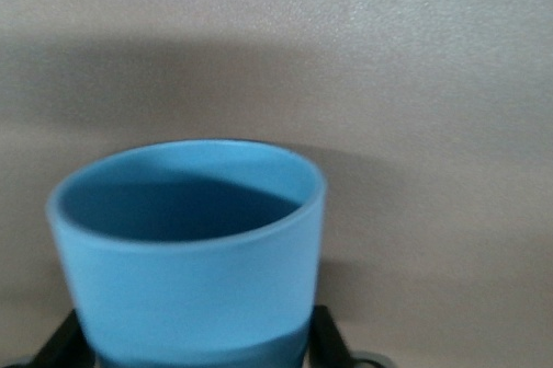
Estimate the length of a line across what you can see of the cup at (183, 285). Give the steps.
True size ≈ 7.3 cm
Opposite edges: (68, 285), (315, 285)
Apparent size = 315 - 68 = 247 px
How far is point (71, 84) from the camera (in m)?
0.153
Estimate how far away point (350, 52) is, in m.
0.141
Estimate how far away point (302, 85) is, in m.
0.146
